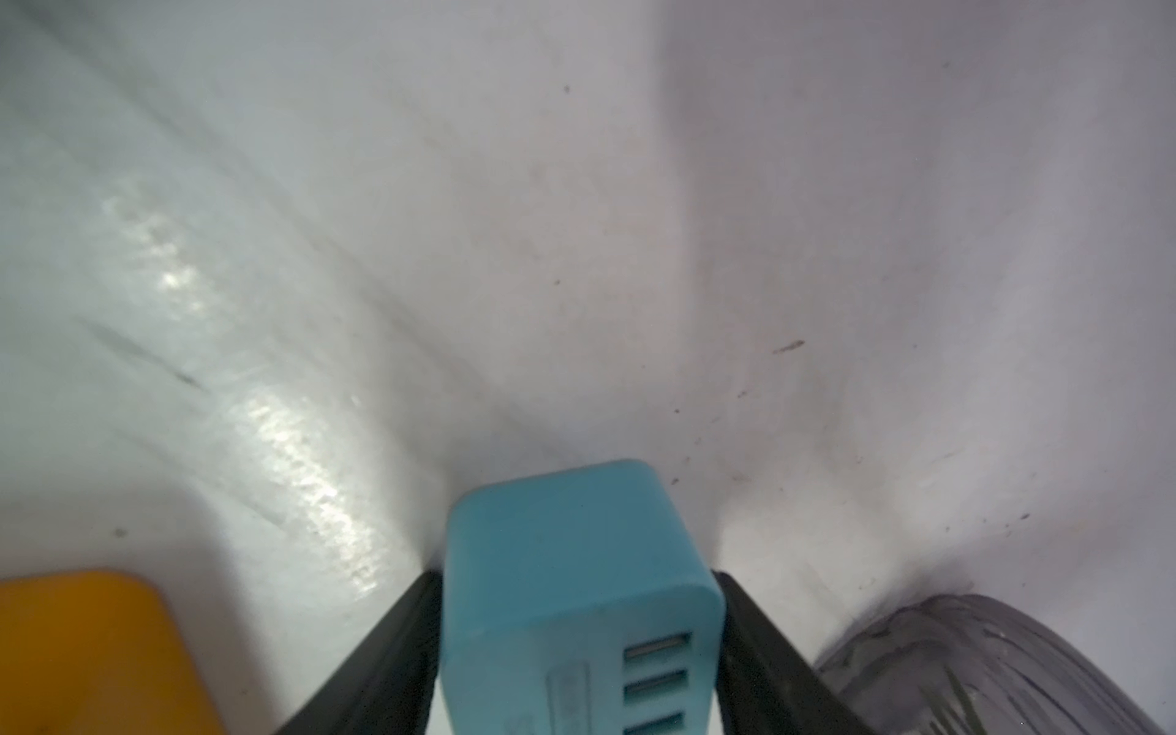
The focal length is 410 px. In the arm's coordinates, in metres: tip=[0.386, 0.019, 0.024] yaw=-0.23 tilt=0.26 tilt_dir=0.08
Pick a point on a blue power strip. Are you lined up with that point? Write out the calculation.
Blue power strip: pixel (582, 608)
Where the gripper would land: (581, 595)
Gap right in the picture ≈ -0.005 m
Gap up in the picture ≈ 0.026 m (as if seen from straight overhead; perspective puts the point's pixel below the landing spot)
Picture right, in the arm's axes = (cos(yaw), sin(yaw)) = (cos(-0.23), sin(-0.23)) = (0.974, -0.228)
Picture up, in the arm's axes = (-sin(yaw), cos(yaw)) = (0.228, 0.974)
Move = gap right × picture right + gap up × picture up = -0.005 × (0.974, -0.228) + 0.026 × (0.228, 0.974) = (0.001, 0.026) m
Target = tip + move = (0.386, 0.019) + (0.001, 0.026) = (0.387, 0.045) m
Distance to move = √(0.001² + 0.026²) = 0.026 m
Lined up (within 0.02 m)? 0.026 ≥ 0.02, so no
